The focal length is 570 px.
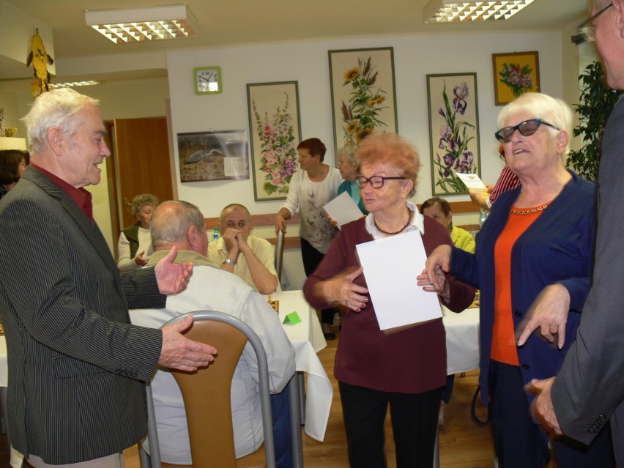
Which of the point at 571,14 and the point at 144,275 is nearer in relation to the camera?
the point at 144,275

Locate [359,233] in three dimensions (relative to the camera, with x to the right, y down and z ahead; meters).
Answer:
(0.17, 0.00, 2.03)

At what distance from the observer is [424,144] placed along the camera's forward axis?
6.26 meters

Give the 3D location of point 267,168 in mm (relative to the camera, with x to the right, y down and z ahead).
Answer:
(-485, -721, 6223)

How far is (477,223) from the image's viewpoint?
21.5ft

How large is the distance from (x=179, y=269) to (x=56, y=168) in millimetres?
481

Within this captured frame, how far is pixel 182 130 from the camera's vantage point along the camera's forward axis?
6172 mm

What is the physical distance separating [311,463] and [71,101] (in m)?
2.16

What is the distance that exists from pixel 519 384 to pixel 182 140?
511 centimetres

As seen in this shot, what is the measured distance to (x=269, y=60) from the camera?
242 inches

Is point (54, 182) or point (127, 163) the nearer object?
point (54, 182)

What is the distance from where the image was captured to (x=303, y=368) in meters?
2.38

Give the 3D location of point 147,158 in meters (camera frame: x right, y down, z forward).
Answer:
(-2.36, -1.08, 8.16)

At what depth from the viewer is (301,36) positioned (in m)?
5.95

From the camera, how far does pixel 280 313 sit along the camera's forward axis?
290 cm

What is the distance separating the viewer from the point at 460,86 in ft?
20.4

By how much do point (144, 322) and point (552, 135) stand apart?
1448mm

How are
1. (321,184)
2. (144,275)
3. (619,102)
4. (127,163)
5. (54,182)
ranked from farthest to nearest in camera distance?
(127,163)
(321,184)
(144,275)
(54,182)
(619,102)

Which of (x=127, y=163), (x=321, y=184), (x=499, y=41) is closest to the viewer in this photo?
(x=321, y=184)

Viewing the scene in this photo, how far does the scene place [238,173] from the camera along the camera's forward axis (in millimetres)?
6246

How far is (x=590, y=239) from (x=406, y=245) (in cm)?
53

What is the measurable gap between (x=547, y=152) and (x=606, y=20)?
2.42ft

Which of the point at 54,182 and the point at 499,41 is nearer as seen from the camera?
the point at 54,182
